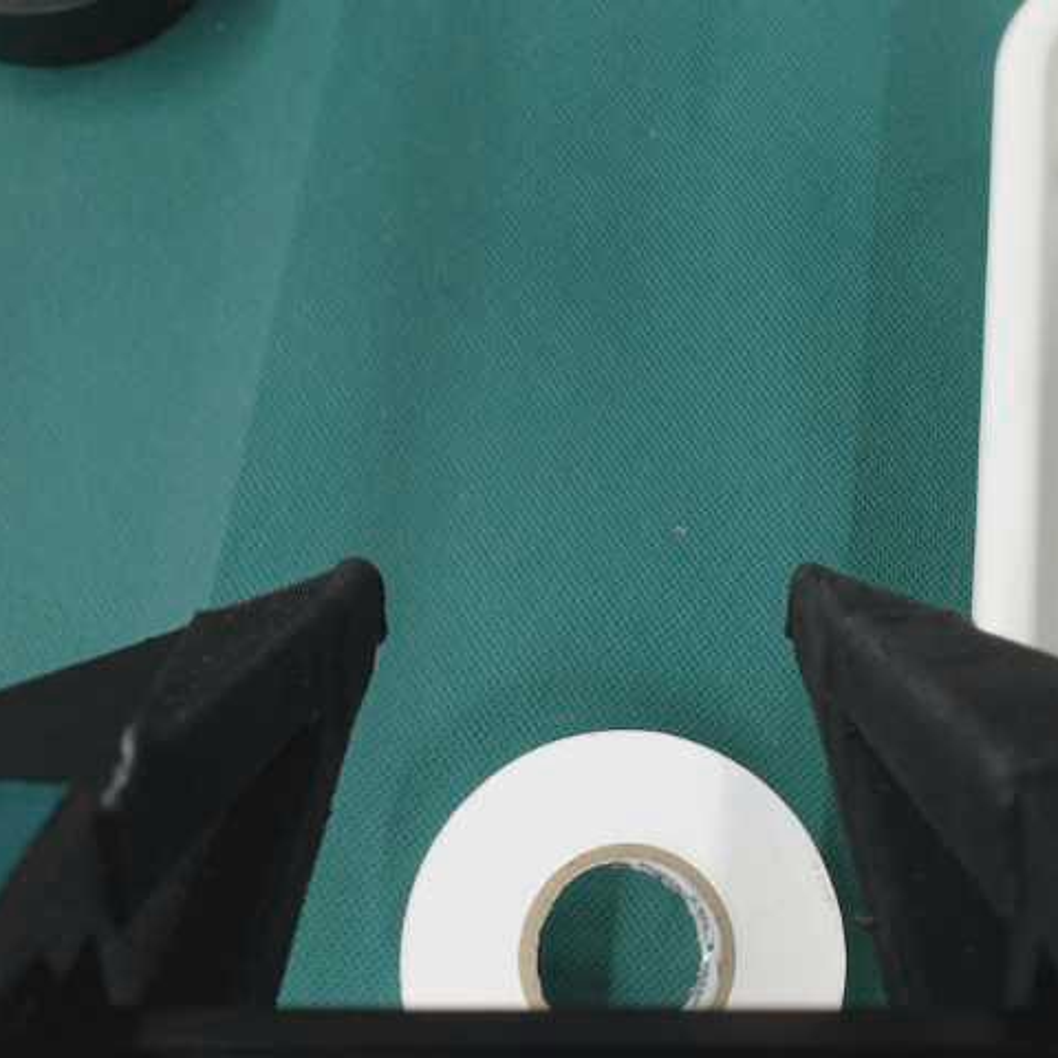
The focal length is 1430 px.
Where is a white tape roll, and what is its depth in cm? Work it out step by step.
Pixel: (653, 803)
Edges: (422, 870), (825, 870)
Span in pixels = 825 - 422 = 403 px
Actual span ~ 6.9 cm
Depth = focal length * actual span / span in pixels = 1430 * 6.9 / 403 = 24.5 cm
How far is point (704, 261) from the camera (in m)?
0.30
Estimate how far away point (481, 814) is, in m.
0.24
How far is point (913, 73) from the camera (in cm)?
31.5
